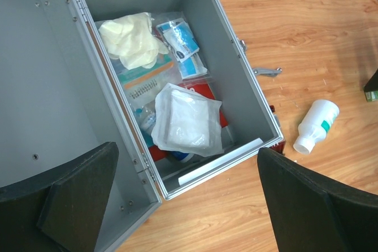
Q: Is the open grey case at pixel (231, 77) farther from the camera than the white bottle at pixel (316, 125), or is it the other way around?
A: the white bottle
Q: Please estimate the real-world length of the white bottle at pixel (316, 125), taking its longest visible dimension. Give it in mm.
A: 105 millimeters
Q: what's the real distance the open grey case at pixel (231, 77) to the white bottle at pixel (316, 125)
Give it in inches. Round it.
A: 7 inches
